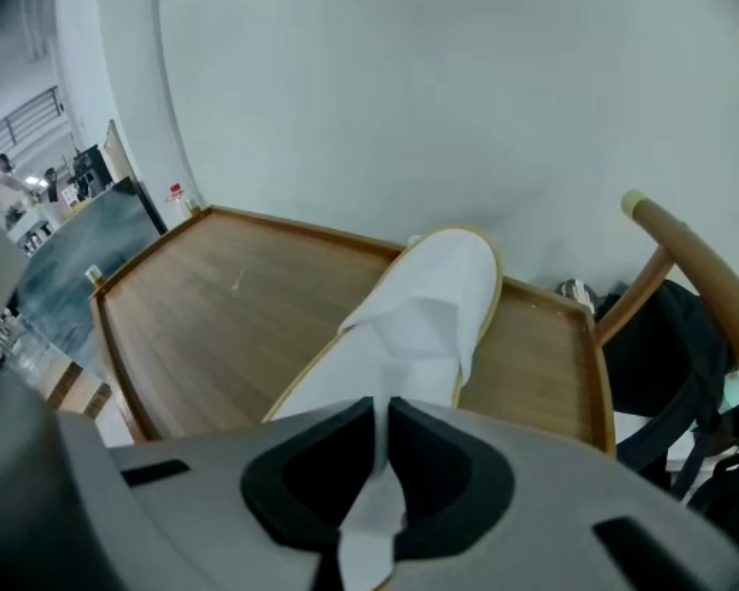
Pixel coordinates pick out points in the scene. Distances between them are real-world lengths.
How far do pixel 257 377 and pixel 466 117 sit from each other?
416mm

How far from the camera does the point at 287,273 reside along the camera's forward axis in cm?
24.4

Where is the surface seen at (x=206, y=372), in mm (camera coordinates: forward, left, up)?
(159, 145, -69)

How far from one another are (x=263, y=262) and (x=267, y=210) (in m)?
0.366

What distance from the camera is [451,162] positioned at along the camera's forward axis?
303 millimetres

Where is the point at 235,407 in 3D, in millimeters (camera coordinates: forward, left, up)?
(140, 104, -86)

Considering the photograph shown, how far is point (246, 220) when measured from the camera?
336 millimetres

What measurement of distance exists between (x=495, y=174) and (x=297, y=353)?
37.8cm

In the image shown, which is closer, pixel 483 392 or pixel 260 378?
pixel 483 392

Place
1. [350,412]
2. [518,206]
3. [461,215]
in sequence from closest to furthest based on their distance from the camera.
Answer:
[350,412] → [518,206] → [461,215]

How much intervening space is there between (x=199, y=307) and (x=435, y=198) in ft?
1.308

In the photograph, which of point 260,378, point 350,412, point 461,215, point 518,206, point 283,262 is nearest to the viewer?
point 350,412

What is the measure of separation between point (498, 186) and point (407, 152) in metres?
0.165

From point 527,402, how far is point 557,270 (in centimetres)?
36.1

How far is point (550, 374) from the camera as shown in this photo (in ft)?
0.458

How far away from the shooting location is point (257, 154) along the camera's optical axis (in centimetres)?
42.2

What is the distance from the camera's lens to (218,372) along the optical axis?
0.160m

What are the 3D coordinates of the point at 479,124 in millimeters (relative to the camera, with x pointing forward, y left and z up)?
(241, -162, 257)

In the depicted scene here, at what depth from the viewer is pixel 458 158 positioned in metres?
0.292

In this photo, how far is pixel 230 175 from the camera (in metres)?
0.496

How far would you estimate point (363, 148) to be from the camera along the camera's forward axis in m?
0.342

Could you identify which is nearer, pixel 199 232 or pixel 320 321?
pixel 320 321

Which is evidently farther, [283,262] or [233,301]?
[283,262]
